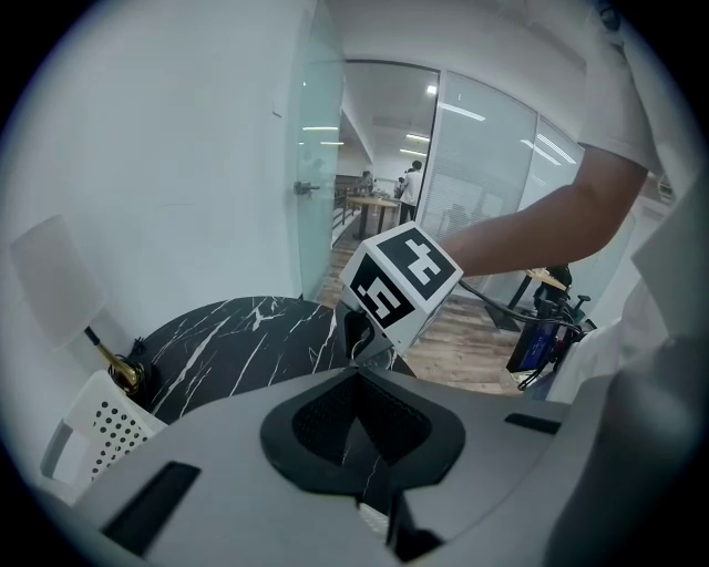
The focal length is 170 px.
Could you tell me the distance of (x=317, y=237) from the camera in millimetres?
1369

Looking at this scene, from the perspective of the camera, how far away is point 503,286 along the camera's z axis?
1.718 meters

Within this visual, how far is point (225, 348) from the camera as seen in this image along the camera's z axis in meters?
0.329

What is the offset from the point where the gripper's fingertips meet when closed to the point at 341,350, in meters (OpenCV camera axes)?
(-0.041, 0.107, 0.276)

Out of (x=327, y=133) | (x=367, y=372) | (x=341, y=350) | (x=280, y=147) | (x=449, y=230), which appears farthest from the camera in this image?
(x=449, y=230)

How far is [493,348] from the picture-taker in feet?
4.454

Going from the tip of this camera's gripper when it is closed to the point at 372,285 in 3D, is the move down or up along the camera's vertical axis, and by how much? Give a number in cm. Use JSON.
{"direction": "up", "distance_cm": 5.3}

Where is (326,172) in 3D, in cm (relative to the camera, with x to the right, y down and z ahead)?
(-24.8, -96.3, 126.0)

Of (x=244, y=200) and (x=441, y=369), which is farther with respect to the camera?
(x=441, y=369)

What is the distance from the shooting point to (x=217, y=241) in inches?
20.64

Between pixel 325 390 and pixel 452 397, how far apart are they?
0.201ft

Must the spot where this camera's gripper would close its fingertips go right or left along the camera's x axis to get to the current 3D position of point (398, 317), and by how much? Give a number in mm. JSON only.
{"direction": "right", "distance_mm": 24}

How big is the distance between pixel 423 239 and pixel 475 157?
6.165ft

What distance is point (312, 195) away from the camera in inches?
43.99

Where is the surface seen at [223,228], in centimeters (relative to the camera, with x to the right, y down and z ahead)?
(-51.9, -21.9, 53.7)

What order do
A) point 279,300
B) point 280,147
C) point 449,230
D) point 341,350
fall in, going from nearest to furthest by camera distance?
point 341,350, point 279,300, point 280,147, point 449,230

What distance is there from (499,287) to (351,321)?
2381mm

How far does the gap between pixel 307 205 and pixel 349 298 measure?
3.567ft

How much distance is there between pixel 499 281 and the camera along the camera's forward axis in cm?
170.9

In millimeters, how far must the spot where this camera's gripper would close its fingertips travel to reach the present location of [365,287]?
57

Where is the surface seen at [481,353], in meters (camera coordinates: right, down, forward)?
(1.202, 0.665, 1.300)

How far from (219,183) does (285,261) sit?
64.4 cm

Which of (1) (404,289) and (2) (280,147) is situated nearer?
(1) (404,289)

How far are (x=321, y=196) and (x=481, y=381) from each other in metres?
2.036

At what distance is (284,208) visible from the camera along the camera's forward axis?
92.5cm

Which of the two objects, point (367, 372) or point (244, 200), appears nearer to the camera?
point (367, 372)

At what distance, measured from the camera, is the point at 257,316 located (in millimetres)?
432
